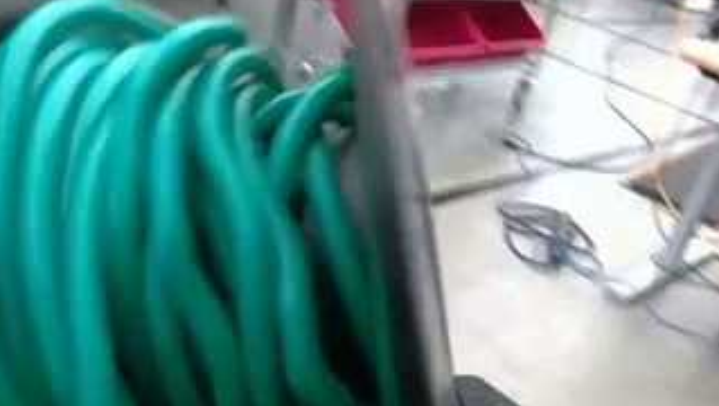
Report the depth value at the surface at column 129, row 10. Answer in m. Tell me briefly.
=> 0.10 meters from the camera.
Report the depth value at the surface at column 104, row 402. Answer in m. Tell me briefly.
=> 0.08 meters from the camera.
Report the depth value at the surface at column 447, row 298. Answer in m. Tell me briefly.
=> 2.05 meters from the camera.
Report the depth value at the surface at column 454, row 192. Answer in m. Tell me briefly.
=> 2.71 meters from the camera.
Report the depth value at the surface at column 681, row 260. Answer in m. Tell me briefly.
=> 2.47 meters from the camera.
Report the depth value at the surface at column 634, row 213. Answer in m. Tell me briefly.
=> 2.88 meters from the camera.
what depth is the surface at column 260, row 66 at
Answer in m. Answer in a sentence.
=> The surface at column 260, row 66 sits about 0.09 meters away.
